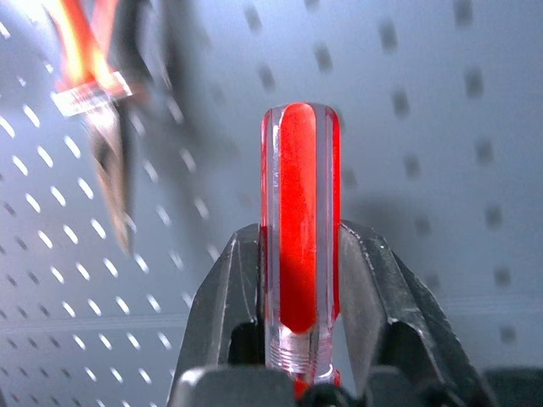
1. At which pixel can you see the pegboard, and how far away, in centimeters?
<441, 101>, 12.2 cm
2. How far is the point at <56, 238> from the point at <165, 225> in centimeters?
7.7
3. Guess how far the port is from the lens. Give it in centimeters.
not found
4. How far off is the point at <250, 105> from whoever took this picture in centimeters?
14.3
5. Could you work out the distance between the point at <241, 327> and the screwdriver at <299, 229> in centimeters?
3.6
